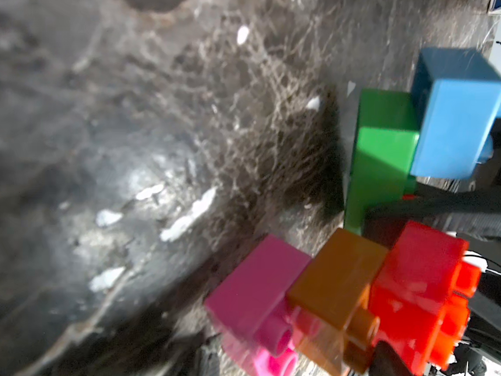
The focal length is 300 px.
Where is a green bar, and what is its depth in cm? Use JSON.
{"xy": [389, 128], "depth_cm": 9.8}
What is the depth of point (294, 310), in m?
0.089
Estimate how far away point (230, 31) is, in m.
0.070
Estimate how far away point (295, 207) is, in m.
0.118
